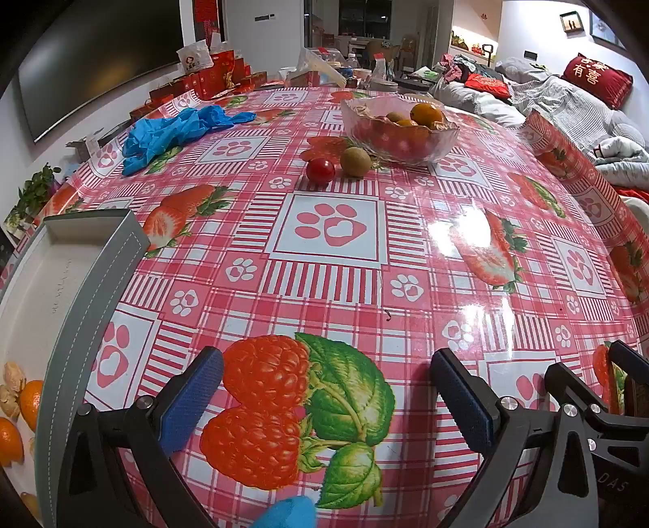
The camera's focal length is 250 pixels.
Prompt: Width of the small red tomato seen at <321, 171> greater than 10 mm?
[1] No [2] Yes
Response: 2

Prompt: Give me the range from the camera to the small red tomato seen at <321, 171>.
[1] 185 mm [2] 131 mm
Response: 1

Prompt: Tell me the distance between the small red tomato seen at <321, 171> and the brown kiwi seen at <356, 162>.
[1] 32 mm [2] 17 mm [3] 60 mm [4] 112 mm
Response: 1

